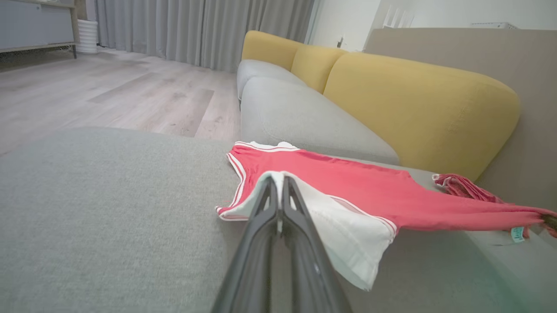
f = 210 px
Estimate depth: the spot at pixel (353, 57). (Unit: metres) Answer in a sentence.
In camera coordinates, the spot at pixel (353, 57) has a depth of 1.392 meters.
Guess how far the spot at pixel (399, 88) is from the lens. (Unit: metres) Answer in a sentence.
By my estimate, the spot at pixel (399, 88) is 0.914 meters from the camera.
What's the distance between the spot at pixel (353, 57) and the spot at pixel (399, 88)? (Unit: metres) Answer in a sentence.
The segment joining the spot at pixel (353, 57) and the spot at pixel (399, 88) has a length of 0.613 meters.
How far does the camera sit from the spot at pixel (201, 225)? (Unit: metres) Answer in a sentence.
The scene depth at the spot at pixel (201, 225) is 0.248 meters.
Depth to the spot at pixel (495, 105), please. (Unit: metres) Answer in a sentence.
Along the camera's viewing axis, the spot at pixel (495, 105) is 0.650 meters out.
